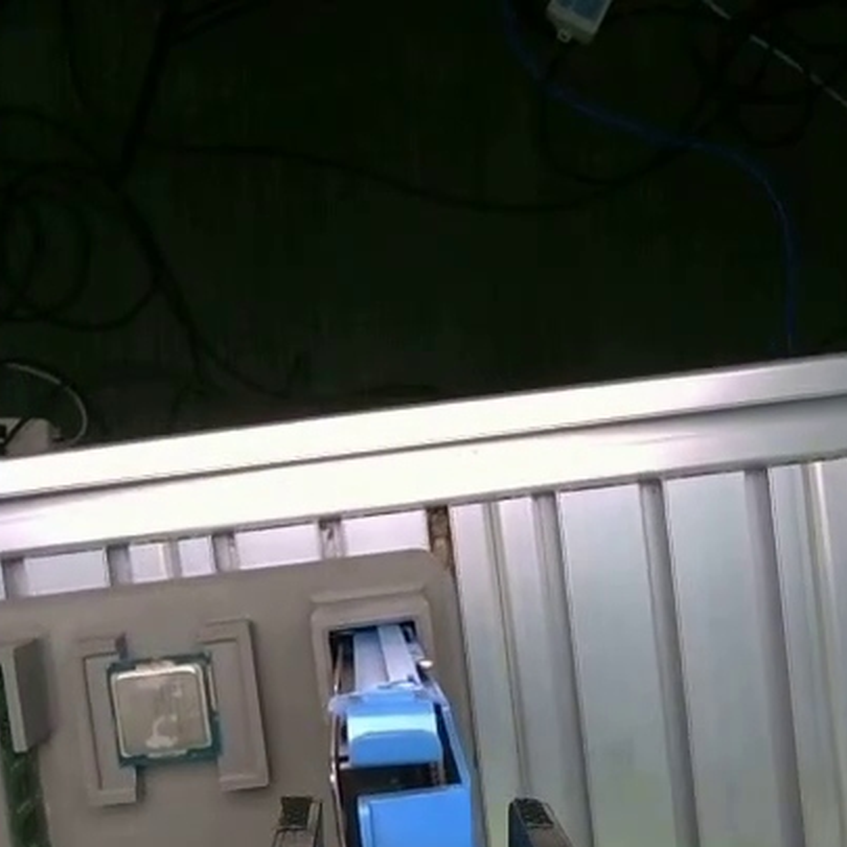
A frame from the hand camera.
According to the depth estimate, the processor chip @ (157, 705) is 0.287 m from the camera.
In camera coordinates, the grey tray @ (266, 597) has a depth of 0.299 m.
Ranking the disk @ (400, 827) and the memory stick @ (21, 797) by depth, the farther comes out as the memory stick.
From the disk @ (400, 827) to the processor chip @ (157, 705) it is 0.160 m.
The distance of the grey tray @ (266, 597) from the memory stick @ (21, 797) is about 0.109 m.
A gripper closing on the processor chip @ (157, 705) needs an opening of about 0.036 m.
